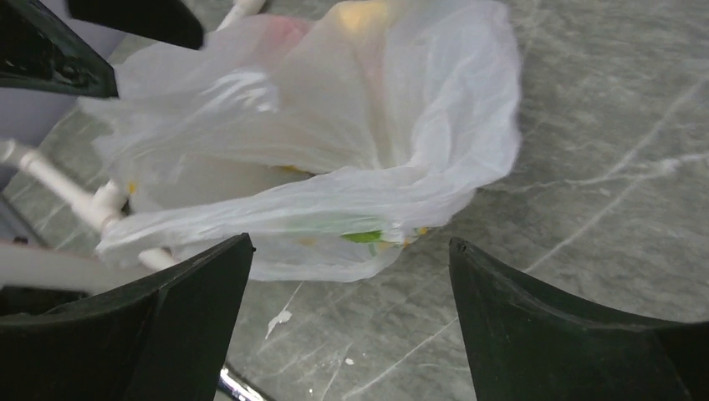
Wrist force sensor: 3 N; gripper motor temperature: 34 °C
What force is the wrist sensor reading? The wrist force sensor reads 3 N.
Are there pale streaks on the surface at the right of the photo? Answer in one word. Yes
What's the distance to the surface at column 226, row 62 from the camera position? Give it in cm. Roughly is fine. 33
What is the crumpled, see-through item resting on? a grey marbled surface
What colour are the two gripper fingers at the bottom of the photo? black
